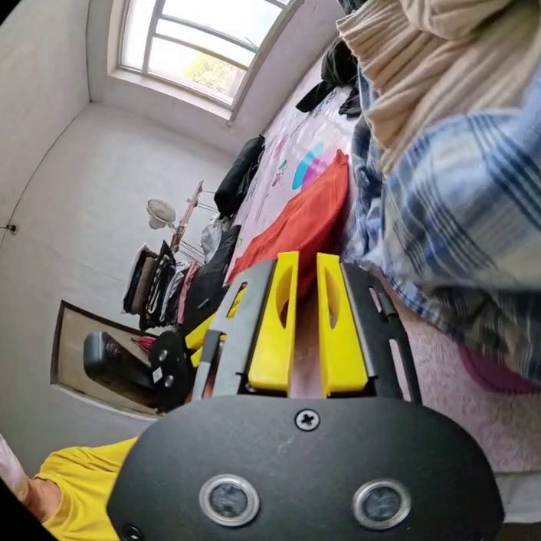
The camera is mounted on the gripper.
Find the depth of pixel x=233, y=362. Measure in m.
I'd estimate 0.069 m.
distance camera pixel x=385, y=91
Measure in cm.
11.2 cm, roughly.
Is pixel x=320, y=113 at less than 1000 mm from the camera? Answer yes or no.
yes
